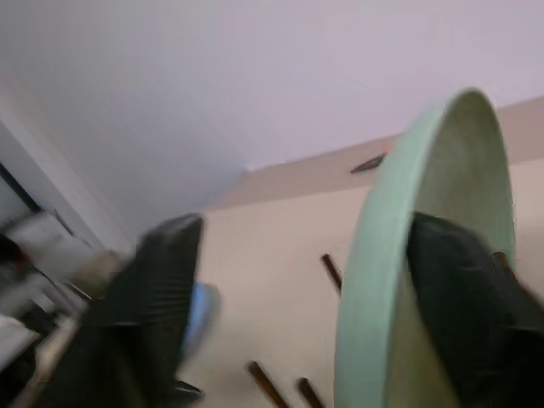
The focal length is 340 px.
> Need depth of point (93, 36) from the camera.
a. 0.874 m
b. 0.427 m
a
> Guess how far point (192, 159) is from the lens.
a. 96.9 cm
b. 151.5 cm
a
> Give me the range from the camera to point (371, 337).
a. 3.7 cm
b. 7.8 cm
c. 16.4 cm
b
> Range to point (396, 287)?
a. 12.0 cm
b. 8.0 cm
b
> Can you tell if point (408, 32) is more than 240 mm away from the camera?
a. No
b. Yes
b
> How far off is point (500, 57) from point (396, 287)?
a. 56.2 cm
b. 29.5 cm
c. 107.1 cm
a
